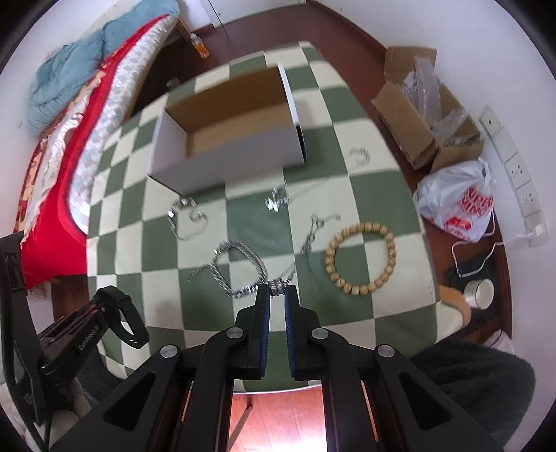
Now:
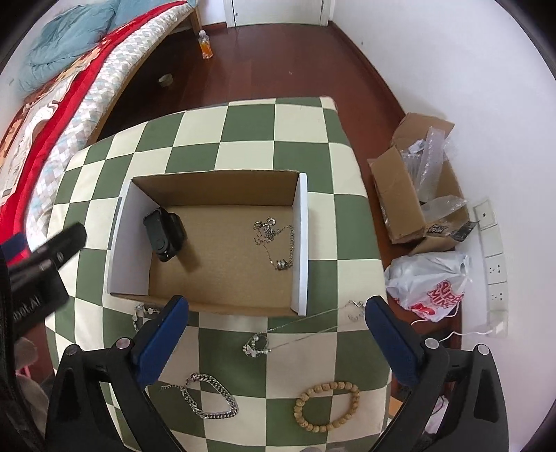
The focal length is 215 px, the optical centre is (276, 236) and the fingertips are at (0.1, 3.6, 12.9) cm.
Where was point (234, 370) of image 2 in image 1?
[259, 230]
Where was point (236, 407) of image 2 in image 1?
[265, 272]
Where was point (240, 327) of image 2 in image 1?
[261, 188]
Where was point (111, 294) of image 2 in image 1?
[153, 176]
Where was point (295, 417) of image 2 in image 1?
[329, 272]
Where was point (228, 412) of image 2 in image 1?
[257, 281]
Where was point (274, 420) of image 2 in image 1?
[307, 285]
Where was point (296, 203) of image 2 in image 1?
[283, 85]
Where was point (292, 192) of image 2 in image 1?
[281, 85]
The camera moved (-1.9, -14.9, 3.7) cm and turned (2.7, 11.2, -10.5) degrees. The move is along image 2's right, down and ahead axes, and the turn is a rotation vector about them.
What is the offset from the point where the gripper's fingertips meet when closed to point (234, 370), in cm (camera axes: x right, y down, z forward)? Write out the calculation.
Match in image 1: (259, 230)
Lens distortion: too large to triangulate
Depth ≈ 19.5 cm
Right of the camera ≈ -4.5 cm
Down from the camera ≈ 14.3 cm
From the fingertips = (right, down, depth) - fingertips = (-4.5, 14.3, 19.5) - (0.1, 3.6, 12.9) = (-4.6, 10.7, 6.6) cm
Between the fingers? no
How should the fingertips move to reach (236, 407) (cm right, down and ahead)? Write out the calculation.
Match in image 1: (265, 272)
Lens distortion: too large to triangulate
Depth ≈ 18.2 cm
Right of the camera ≈ -4.4 cm
Down from the camera ≈ 19.2 cm
From the fingertips = (right, down, depth) - fingertips = (-4.4, 19.2, 18.2) - (0.1, 3.6, 12.9) = (-4.5, 15.6, 5.3) cm
Between the fingers? no
